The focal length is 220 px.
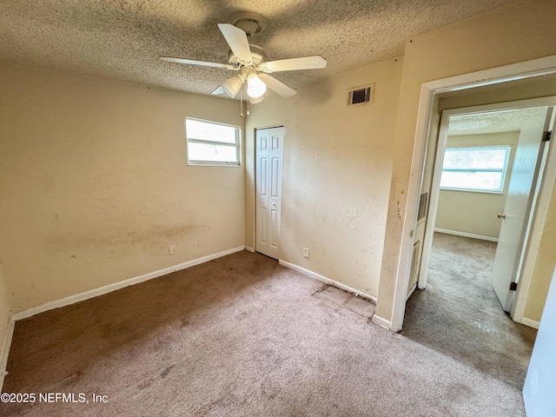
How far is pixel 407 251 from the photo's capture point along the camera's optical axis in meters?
1.84

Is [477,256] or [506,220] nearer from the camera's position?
[506,220]

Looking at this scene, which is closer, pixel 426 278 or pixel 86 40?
pixel 86 40

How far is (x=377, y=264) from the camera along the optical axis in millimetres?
2352

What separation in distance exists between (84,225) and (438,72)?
3.50 m

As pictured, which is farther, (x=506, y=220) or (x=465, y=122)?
(x=465, y=122)

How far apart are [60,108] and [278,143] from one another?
7.64 feet

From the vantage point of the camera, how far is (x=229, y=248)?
3703mm

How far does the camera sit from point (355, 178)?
240cm

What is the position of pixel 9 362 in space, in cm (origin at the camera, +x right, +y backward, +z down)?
(-197, -162, 113)

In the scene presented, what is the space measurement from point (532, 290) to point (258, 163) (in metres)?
3.36

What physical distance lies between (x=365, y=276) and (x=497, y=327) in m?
1.20

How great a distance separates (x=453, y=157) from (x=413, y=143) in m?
4.67

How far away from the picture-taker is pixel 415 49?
64.0 inches

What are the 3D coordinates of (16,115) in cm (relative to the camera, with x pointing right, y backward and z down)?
(-230, -195, -82)

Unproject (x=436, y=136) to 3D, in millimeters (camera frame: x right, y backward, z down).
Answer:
(1702, -2375, -769)

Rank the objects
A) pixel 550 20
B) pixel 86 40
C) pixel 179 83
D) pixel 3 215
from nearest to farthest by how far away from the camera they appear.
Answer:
pixel 550 20, pixel 86 40, pixel 3 215, pixel 179 83

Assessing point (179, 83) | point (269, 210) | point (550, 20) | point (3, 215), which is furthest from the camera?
point (269, 210)

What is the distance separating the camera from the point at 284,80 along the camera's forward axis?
2520 mm

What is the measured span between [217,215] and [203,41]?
89.9 inches

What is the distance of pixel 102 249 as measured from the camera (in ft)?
8.25

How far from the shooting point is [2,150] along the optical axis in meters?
1.91

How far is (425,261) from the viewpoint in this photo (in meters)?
2.68
